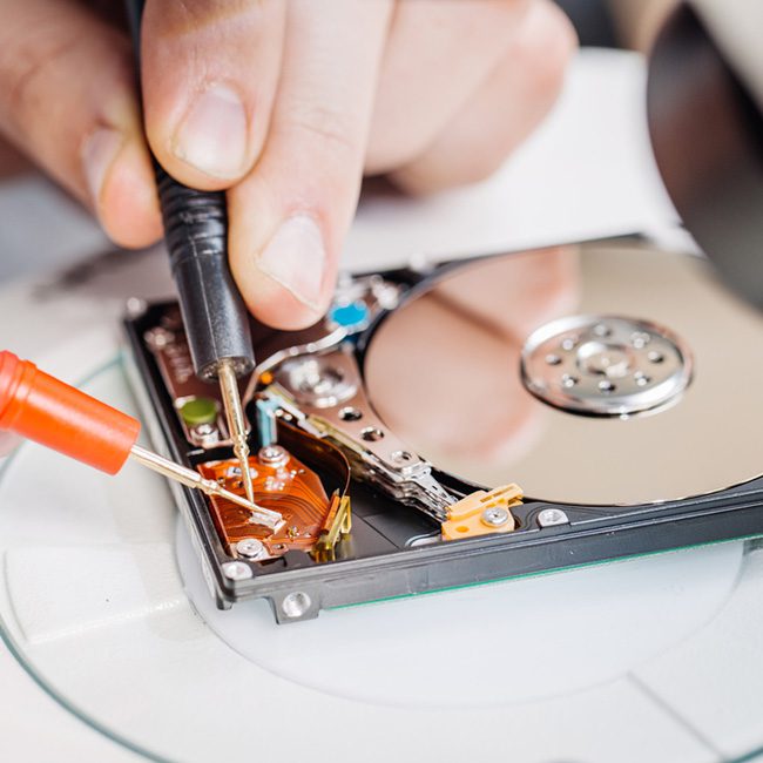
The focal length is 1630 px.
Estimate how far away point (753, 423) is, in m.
0.233
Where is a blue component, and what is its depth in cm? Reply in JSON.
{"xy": [267, 420], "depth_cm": 23.3}
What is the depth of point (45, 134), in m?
0.278
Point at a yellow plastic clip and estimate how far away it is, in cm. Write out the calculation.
Position in the image: (483, 513)
Endpoints: (443, 531), (522, 494)
Size in the image = √((522 − 443)² + (531 − 494)²) = 87 px
Physical size ≈ 1.1 cm
Depth = focal length × physical size ÷ size in the image = 1630 × 1.1 ÷ 87 = 20.6 cm
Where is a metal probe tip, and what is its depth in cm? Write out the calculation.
Position in the image: (204, 485)
Endpoints: (130, 450), (282, 524)
Size in the image = √((282 − 130)² + (524 − 450)²) = 169 px
Physical size ≈ 2.2 cm
Depth = focal length × physical size ÷ size in the image = 1630 × 2.2 ÷ 169 = 21.2 cm
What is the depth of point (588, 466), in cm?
22.5
